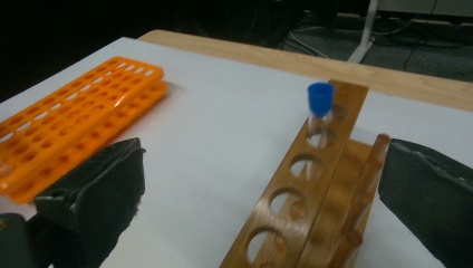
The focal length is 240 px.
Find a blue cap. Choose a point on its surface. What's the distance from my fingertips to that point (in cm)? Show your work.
Where the fingertips would meet: at (255, 152), depth ≈ 11.2 cm
Blue cap: at (320, 89), depth ≈ 15.3 cm
Ahead = object depth - fingertip depth = 15.3 - 11.2 = 4.1 cm
Right of the fingertips ≈ 4.5 cm
Down from the fingertips ≈ -3.7 cm
Straight-line distance = √(ahead² + right² + down²) = √(4.1² + 4.5² + (-3.7)²) = 7.1 cm
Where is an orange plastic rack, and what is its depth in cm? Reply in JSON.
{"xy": [55, 133], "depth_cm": 28.8}
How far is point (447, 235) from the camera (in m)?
0.063
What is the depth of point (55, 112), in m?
0.320
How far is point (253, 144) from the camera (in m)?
0.296
